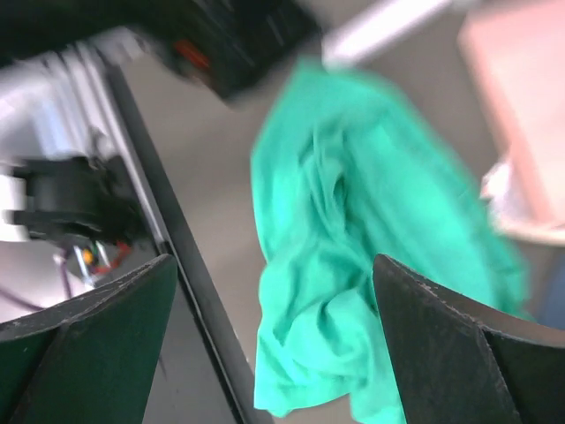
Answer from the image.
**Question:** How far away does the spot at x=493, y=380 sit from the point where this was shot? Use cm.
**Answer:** 6.7 cm.

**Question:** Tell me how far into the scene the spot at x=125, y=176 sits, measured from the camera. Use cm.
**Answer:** 47.9 cm.

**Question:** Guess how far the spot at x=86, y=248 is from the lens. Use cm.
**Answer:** 47.5 cm.

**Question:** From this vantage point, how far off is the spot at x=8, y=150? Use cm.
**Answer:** 55.5 cm.

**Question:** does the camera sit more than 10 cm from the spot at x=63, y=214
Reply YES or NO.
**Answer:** YES.

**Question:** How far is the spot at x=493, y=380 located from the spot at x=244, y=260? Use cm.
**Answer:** 36.0 cm.

